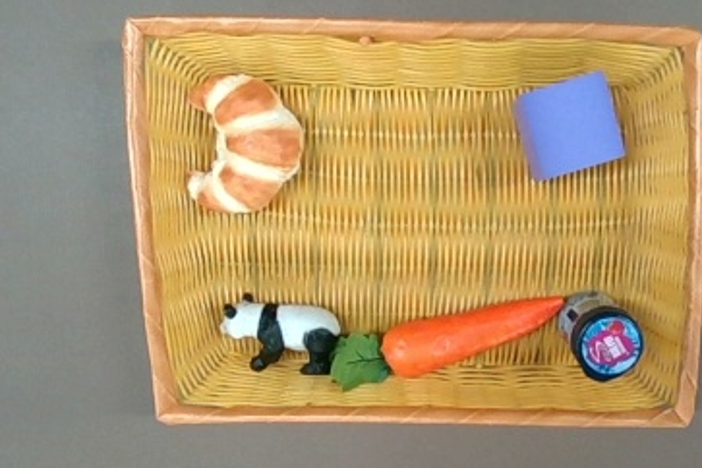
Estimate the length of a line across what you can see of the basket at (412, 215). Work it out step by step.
True span ≈ 27.8 cm
Edge pixels: (413, 420), (415, 21)
Span in pixels = √((415 − 413)² + (420 − 21)²) = 399 px
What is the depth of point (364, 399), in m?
0.56
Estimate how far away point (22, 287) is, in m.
0.59
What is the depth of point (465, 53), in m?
0.53
